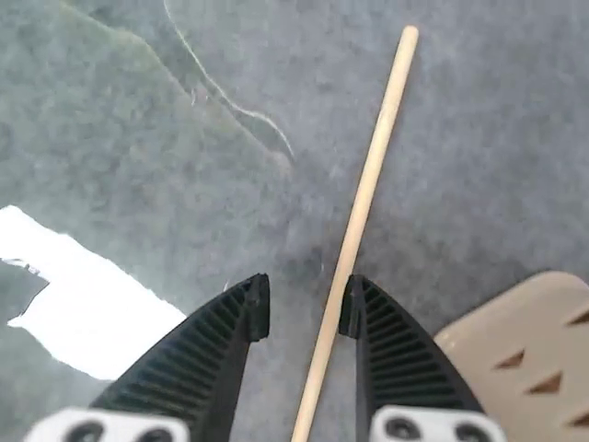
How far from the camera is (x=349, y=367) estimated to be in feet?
0.516

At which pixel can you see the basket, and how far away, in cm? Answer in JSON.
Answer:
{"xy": [525, 341], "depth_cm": 12.8}

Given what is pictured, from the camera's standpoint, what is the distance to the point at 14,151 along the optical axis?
14.3 cm

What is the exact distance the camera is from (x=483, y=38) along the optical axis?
155mm

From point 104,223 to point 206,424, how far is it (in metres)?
0.094

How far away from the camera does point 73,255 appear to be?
0.147 metres

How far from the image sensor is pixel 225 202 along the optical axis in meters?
0.150

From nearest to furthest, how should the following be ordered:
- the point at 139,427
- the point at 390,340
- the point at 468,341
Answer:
the point at 139,427, the point at 390,340, the point at 468,341

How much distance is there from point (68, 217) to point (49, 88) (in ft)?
0.147

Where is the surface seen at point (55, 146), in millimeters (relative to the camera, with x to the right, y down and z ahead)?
(-86, -26, 144)

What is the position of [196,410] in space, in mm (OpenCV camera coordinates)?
(-20, 36, 80)

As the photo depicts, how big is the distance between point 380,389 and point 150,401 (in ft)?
0.151

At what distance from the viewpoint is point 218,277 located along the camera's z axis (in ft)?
0.497

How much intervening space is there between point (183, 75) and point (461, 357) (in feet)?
0.447

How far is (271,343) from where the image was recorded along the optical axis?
0.154 metres

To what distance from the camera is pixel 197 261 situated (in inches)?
5.92

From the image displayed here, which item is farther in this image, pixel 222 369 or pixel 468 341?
pixel 468 341
